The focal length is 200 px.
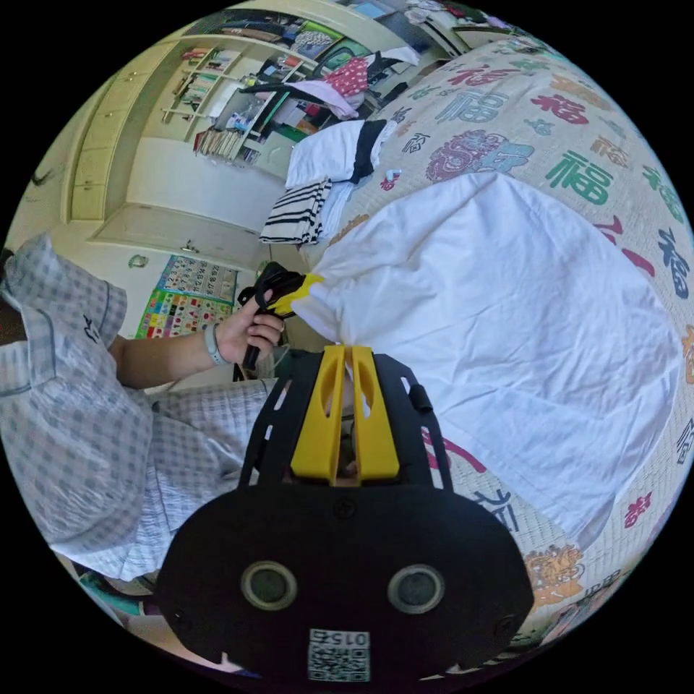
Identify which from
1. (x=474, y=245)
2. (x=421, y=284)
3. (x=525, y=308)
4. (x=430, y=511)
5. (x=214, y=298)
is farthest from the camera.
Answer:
(x=214, y=298)

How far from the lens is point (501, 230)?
0.153 meters

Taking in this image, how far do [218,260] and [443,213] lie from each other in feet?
6.567

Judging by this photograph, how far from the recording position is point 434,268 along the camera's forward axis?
0.705ft

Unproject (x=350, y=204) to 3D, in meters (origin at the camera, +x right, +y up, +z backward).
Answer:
(0.004, 0.309, -0.356)

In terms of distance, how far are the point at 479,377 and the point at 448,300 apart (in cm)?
8.8

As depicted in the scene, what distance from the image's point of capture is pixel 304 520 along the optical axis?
0.041 metres

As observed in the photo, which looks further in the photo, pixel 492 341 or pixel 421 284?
pixel 421 284

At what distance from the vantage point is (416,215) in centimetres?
23.4

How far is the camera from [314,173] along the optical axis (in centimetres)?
34.7

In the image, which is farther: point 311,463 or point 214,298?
point 214,298

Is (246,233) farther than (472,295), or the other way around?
(246,233)

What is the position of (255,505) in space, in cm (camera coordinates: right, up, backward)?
(-2.6, -4.2, -4.3)

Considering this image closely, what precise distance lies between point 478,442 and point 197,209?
280.7cm

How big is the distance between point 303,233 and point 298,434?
0.421m

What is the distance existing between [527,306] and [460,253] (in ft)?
0.307

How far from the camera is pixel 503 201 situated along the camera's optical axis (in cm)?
14.6

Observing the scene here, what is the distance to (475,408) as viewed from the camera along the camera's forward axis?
0.566ft

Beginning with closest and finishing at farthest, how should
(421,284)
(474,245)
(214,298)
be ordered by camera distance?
(474,245)
(421,284)
(214,298)

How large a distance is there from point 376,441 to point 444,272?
0.686 feet

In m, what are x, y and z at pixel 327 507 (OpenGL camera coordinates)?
(-0.006, -0.041, -0.044)

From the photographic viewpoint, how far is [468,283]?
0.184 meters

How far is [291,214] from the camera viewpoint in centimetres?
40.0
